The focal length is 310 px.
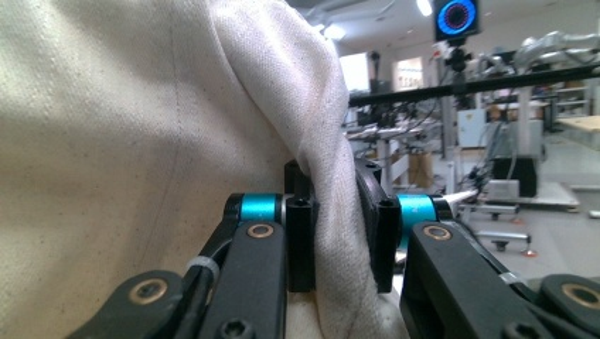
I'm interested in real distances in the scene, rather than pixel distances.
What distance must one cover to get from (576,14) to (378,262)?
21.181ft

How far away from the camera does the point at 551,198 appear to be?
2593 millimetres

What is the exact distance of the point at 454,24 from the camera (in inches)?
36.57

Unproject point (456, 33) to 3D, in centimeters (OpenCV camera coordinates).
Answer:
(47.7, -41.8, 93.2)

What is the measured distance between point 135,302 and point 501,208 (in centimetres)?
304.7

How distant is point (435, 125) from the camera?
326.5 cm

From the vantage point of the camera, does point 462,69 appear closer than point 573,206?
Yes

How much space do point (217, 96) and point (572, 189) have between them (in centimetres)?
372.2

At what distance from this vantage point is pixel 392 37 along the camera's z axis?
181.06 inches

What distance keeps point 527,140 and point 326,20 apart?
3145 millimetres

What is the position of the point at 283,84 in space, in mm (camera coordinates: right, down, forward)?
(-5, -28, 100)

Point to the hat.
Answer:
[142,141]

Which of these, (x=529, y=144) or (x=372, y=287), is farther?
(x=529, y=144)

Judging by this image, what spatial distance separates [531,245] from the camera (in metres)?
2.041

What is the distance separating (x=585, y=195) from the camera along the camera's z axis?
2738 mm

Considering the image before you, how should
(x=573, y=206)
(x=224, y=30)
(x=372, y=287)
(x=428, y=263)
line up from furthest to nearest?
(x=573, y=206) → (x=224, y=30) → (x=372, y=287) → (x=428, y=263)

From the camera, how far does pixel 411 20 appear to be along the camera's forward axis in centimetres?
450.3

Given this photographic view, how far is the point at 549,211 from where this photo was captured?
250.6cm
